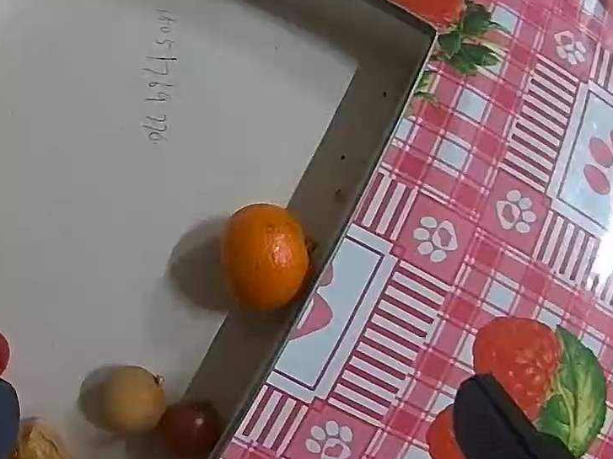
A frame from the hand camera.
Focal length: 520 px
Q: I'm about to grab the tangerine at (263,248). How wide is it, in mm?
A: 30mm
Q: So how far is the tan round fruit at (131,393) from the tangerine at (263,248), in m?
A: 0.074m
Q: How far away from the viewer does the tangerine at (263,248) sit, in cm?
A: 17.6cm
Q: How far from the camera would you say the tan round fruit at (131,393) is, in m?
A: 0.185m
